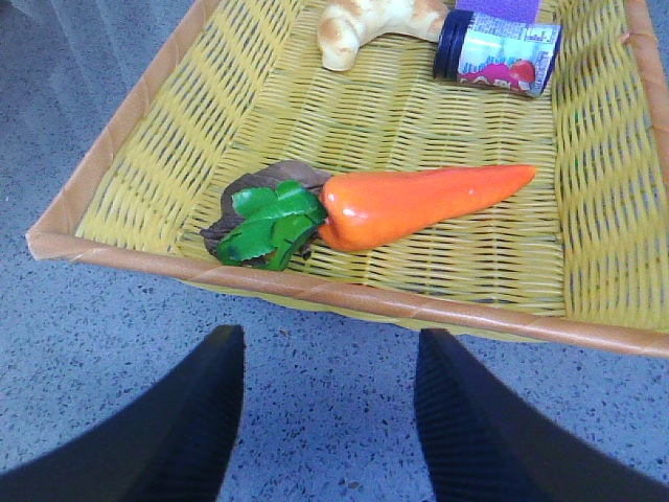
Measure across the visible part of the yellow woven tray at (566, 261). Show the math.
Real size ≈ 27.5 cm
Edges: (107, 127), (662, 180)
Size in pixels = √((662 − 107)² + (180 − 127)²) = 558 px
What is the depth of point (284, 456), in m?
0.241
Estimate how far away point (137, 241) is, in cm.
26.8
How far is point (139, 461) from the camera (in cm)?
6.3
